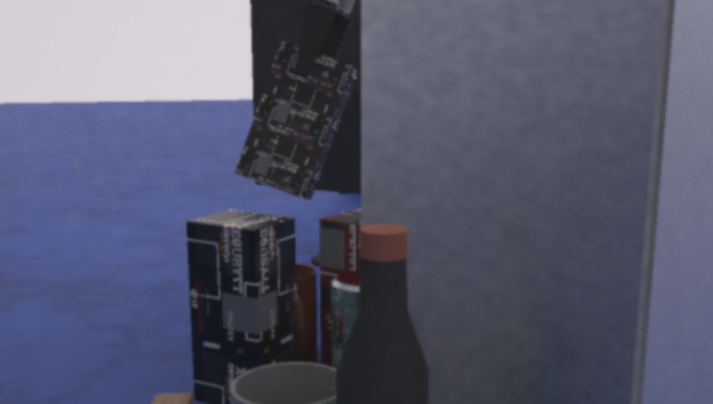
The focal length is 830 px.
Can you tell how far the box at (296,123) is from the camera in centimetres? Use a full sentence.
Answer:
The distance from the camera to the box at (296,123) is 101.8 cm.
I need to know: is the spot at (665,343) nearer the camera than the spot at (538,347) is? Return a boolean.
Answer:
True
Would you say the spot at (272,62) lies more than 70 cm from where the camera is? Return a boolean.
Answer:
True
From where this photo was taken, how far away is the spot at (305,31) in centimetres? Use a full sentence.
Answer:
The camera is separated from the spot at (305,31) by 97.9 cm.
